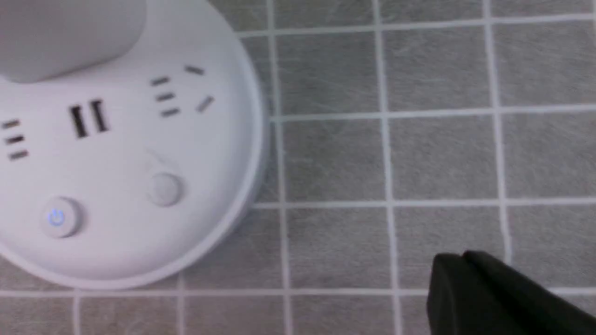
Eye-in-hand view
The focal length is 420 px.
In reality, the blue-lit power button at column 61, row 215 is 16 millimeters wide.
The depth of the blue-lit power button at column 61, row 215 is 165 millimeters.
